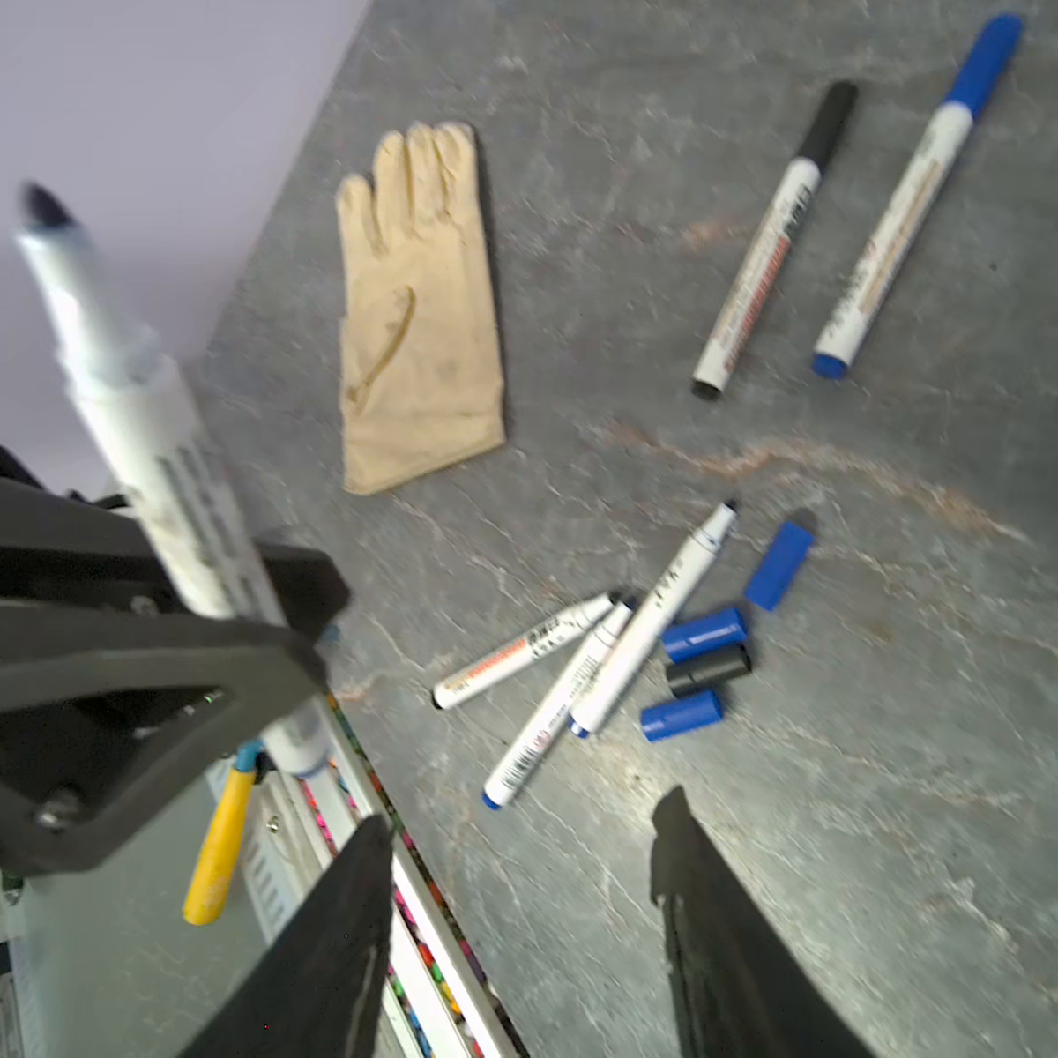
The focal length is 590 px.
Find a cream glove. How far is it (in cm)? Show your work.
Location: (419, 328)
Edges: (407, 134), (425, 472)
Size in pixels = sqrt((425 - 407)^2 + (472 - 134)^2) = 338 px
True size: about 23.7 cm
Depth = focal length * true size / size in pixels = 590 * 23.7 / 338 = 41.4 cm
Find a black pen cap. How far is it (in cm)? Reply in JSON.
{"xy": [818, 145], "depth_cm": 25.7}
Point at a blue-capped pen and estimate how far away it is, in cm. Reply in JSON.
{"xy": [953, 119], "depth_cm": 22.8}
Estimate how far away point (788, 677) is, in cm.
24.1
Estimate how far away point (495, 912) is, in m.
0.301
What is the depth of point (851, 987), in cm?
21.3
